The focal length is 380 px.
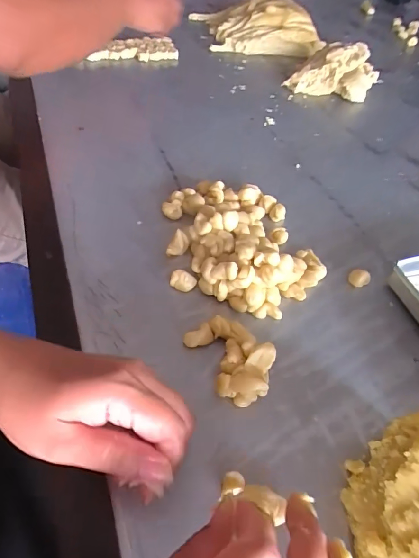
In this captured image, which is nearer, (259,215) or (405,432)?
(405,432)

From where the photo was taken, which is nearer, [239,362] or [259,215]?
[239,362]

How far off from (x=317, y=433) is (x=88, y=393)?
0.186m

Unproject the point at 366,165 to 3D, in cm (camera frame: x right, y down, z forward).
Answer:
(22.7, -16.4, 54.5)

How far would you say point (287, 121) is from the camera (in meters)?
0.617

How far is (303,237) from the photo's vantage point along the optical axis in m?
0.443

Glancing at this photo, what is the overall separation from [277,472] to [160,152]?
16.78 inches

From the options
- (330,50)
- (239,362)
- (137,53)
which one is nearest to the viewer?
(239,362)

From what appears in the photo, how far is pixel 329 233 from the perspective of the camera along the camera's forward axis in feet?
1.474

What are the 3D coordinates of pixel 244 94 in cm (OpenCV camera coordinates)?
(6.4, -33.3, 68.2)

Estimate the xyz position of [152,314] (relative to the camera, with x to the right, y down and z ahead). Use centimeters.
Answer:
(-5.4, 3.4, 36.0)

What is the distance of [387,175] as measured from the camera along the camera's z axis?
53.2 centimetres

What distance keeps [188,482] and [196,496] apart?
0.010 m

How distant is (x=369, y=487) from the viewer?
10.53 inches

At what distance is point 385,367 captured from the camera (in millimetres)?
341

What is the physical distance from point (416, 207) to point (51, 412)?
47.1 cm

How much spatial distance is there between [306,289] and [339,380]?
0.098 m

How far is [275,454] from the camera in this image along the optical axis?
285mm

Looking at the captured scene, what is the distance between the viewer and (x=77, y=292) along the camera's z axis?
1.207 ft

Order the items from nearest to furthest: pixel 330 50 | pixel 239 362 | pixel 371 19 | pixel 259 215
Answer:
pixel 239 362
pixel 259 215
pixel 330 50
pixel 371 19

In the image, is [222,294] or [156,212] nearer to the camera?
[222,294]

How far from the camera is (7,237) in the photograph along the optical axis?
0.661 meters

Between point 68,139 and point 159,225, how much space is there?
0.220 m
